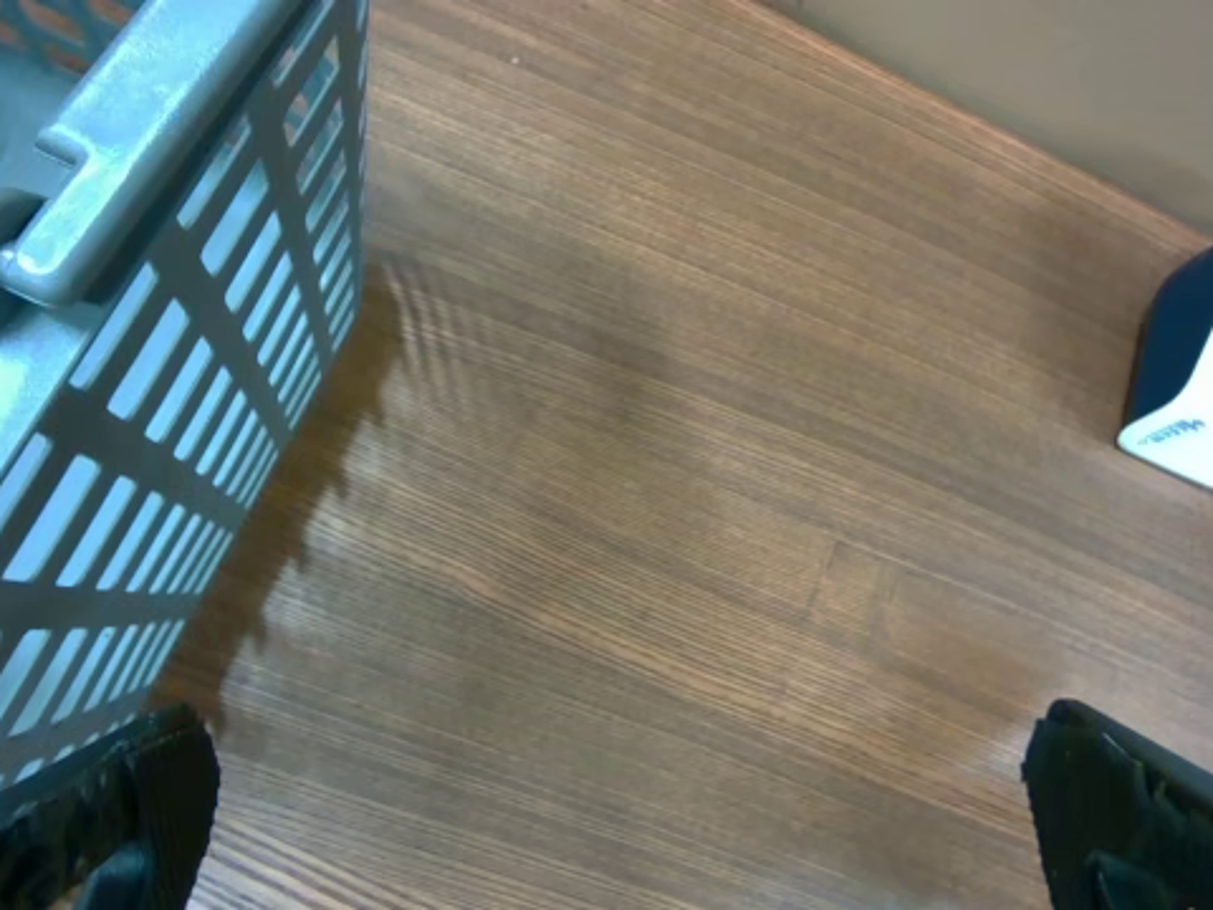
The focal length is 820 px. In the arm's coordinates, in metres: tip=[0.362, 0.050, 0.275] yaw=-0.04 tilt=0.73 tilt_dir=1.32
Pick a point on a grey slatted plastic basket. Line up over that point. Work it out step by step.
Grey slatted plastic basket: at (109, 211)
Spot straight below the gripper: (505, 688)
Gap right in the picture ≈ -0.067 m
Gap up in the picture ≈ 0.066 m
Picture right, in the arm's axes = (cos(yaw), sin(yaw)) = (cos(-0.04), sin(-0.04)) = (0.999, -0.040)
Picture up, in the arm's axes = (-sin(yaw), cos(yaw)) = (0.040, 0.999)
Move = gap right * picture right + gap up * picture up = -0.067 * (0.999, -0.040) + 0.066 * (0.040, 0.999) = (-0.064, 0.069) m
Goal = tip + move = (0.362, 0.050) + (-0.064, 0.069) = (0.298, 0.119) m
Distance to move = sqrt((-0.064)^2 + 0.069^2) = 0.094 m
Lined up before the move (within 0.02 m)? 0.094 >= 0.02, so no
